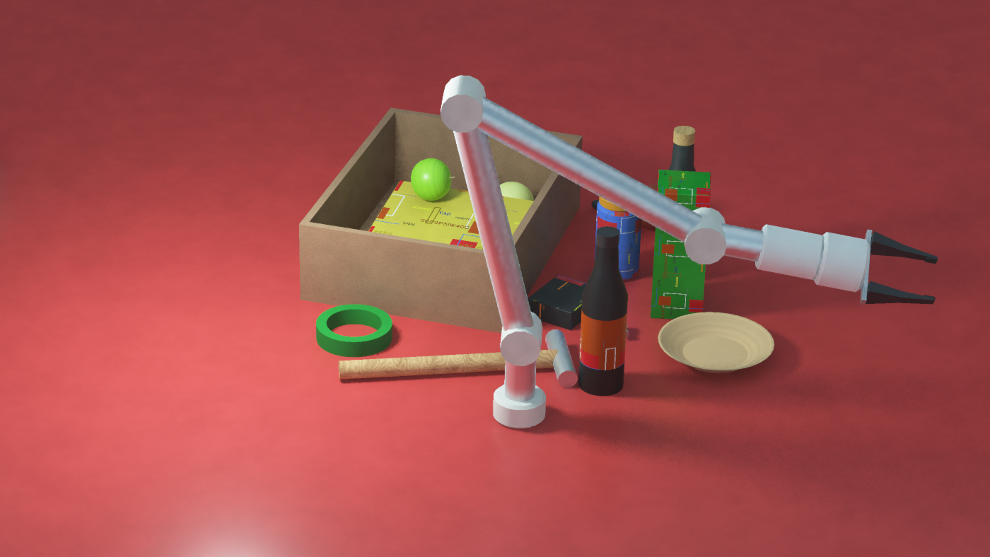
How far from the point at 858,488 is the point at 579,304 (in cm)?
53.4

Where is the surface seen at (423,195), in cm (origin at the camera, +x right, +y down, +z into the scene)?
(-10.4, -12.0, 384.5)

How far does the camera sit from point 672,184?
3650 mm

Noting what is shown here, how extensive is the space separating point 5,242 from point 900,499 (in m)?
1.375

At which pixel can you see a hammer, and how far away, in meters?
[463, 363], 3.563 meters

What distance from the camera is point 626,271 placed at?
12.469 feet

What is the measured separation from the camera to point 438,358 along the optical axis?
11.689ft

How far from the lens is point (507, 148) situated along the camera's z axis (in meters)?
3.987

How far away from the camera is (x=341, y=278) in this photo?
3710mm

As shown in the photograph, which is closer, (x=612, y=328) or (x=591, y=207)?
(x=612, y=328)

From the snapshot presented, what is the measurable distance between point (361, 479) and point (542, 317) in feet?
1.543

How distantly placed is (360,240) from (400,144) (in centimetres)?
39.8

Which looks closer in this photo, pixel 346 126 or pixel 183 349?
pixel 183 349

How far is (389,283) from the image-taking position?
3690mm

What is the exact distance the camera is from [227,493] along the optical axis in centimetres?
331.3

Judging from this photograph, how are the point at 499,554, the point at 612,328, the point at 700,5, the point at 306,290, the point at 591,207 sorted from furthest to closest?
the point at 700,5, the point at 591,207, the point at 306,290, the point at 612,328, the point at 499,554

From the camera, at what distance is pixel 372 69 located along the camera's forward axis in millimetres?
4435

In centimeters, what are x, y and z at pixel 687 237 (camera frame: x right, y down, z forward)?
(24.0, -5.1, 331.5)
